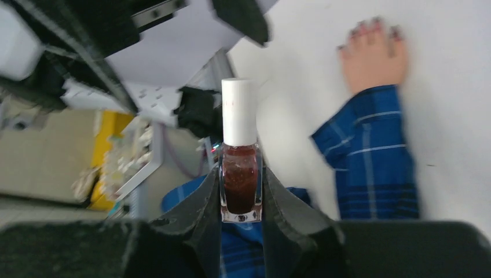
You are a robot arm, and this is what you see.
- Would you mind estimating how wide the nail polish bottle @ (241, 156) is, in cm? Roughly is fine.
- Around 2 centimetres, I'd say.
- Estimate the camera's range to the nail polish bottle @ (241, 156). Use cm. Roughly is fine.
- Roughly 11 centimetres from the viewpoint.
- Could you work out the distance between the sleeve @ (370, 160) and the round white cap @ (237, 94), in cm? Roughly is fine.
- Estimated: 25 centimetres.
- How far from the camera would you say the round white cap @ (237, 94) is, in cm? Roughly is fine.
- Looks like 11 centimetres.
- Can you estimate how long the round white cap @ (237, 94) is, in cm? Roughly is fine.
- Around 3 centimetres, longest side.
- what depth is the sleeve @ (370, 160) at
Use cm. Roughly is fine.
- It's 30 centimetres away.
